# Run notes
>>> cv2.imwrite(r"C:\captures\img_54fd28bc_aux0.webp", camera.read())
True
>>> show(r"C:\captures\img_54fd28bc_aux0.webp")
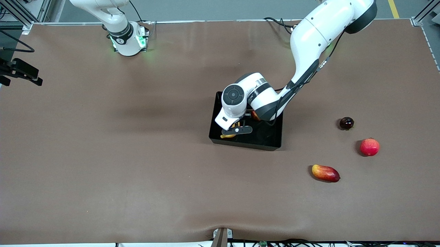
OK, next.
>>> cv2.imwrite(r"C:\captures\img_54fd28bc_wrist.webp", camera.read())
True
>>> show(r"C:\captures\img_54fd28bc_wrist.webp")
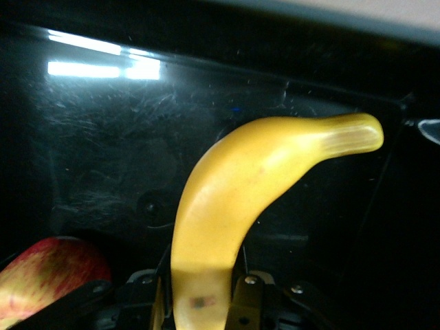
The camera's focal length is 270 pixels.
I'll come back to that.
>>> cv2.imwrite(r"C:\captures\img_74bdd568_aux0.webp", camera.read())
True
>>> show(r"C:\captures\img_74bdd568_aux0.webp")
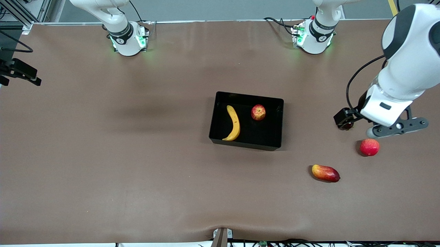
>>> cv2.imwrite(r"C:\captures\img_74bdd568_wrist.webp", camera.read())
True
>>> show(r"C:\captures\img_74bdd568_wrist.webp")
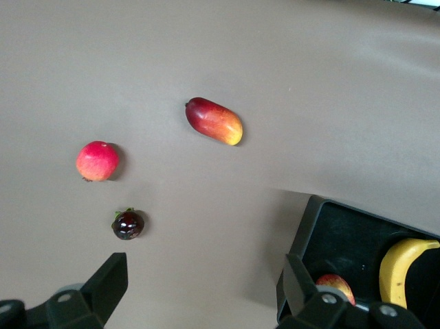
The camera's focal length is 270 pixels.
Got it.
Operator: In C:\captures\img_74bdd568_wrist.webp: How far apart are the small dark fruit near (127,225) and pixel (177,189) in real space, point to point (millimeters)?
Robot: 122 mm
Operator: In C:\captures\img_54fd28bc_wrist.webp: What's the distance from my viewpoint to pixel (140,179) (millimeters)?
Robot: 191 mm
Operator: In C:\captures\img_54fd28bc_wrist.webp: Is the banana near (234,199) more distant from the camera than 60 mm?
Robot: yes
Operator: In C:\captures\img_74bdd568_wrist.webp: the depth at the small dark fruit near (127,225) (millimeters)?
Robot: 532 mm
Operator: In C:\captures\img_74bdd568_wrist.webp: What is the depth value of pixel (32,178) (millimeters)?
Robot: 589 mm
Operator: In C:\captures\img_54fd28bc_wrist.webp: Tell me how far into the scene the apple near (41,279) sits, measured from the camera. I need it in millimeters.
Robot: 155 mm
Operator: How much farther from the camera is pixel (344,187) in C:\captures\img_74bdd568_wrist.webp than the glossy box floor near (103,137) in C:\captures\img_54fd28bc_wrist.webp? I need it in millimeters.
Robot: 349 mm
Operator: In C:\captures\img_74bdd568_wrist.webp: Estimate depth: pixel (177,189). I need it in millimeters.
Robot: 564 mm
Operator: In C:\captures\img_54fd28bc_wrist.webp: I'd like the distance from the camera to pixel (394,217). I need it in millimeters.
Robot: 167 mm
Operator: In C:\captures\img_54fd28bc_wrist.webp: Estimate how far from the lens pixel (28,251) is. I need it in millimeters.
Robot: 174 mm
